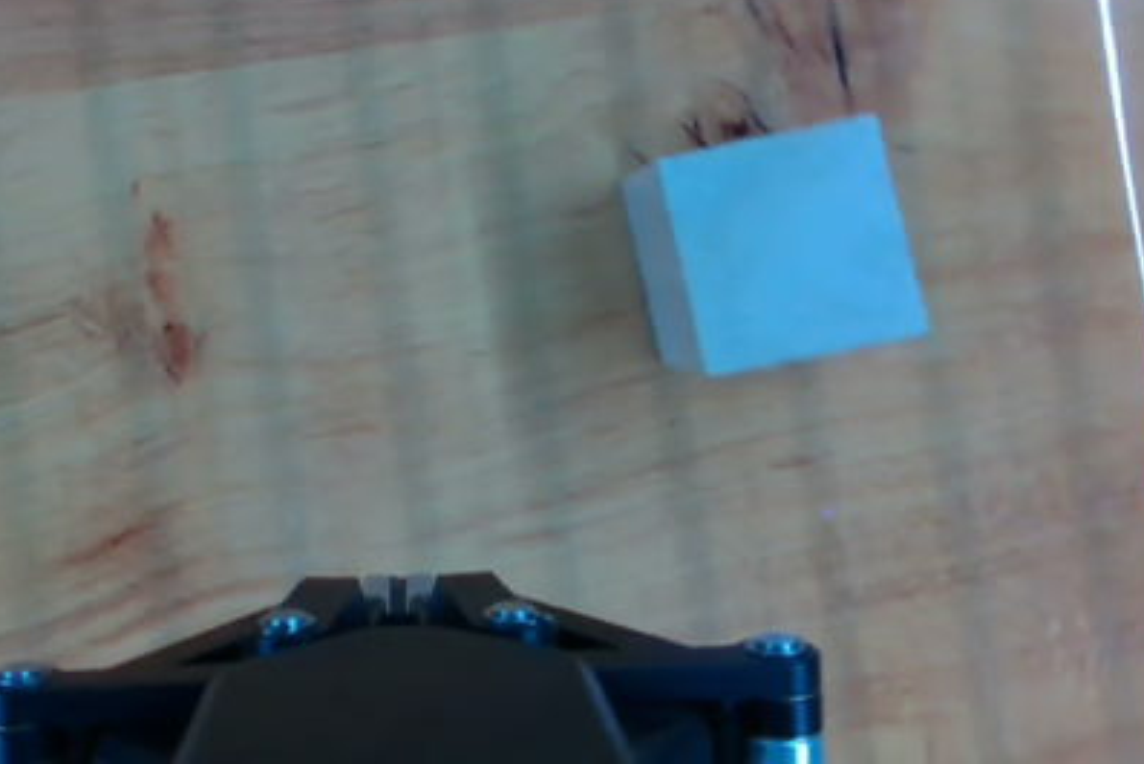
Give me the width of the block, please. Roughly 7.2 cm.
